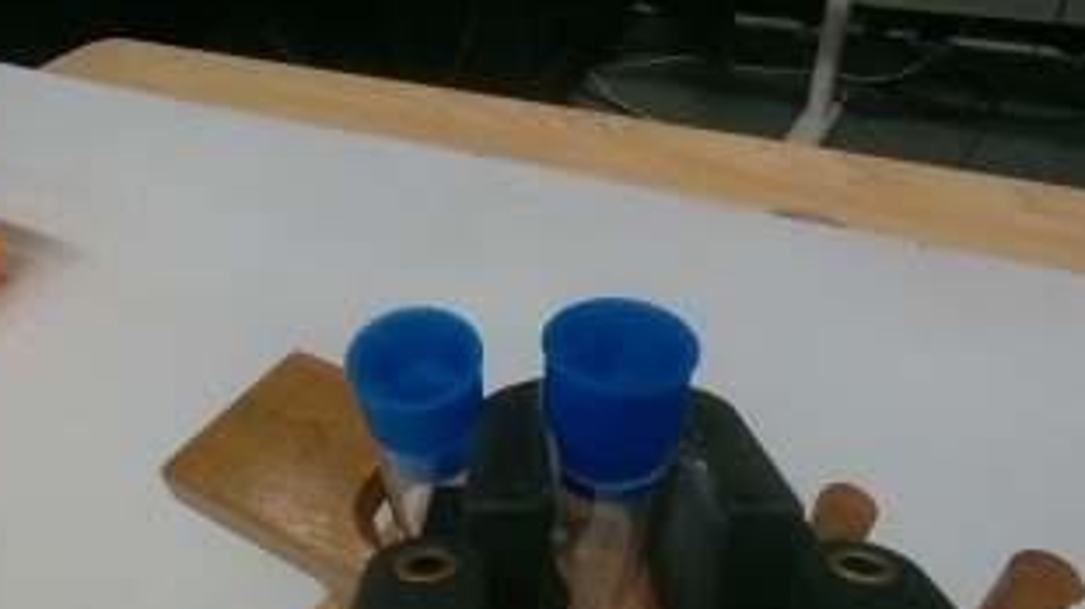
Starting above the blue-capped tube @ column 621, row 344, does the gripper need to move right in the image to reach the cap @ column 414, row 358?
no
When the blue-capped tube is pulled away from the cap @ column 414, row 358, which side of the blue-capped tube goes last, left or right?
left
